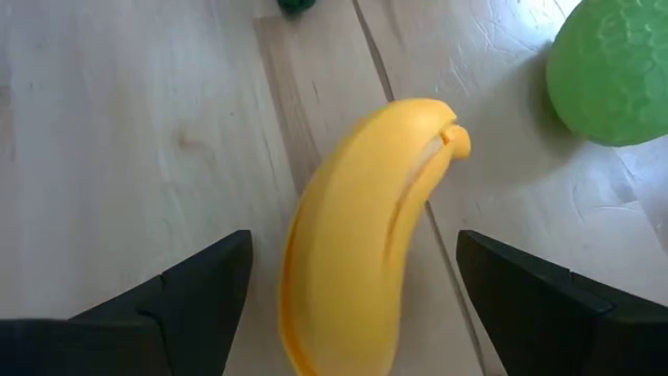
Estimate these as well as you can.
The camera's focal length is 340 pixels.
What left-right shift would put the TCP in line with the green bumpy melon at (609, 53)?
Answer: right 7.7 cm
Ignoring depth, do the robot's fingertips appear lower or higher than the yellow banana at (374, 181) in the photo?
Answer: lower
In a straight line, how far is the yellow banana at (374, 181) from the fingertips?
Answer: about 2.9 cm
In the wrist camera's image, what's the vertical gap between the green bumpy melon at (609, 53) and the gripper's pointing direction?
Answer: up 5.8 cm
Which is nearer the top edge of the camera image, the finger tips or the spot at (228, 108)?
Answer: the spot at (228, 108)
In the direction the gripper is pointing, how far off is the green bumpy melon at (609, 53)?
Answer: about 1.9 cm
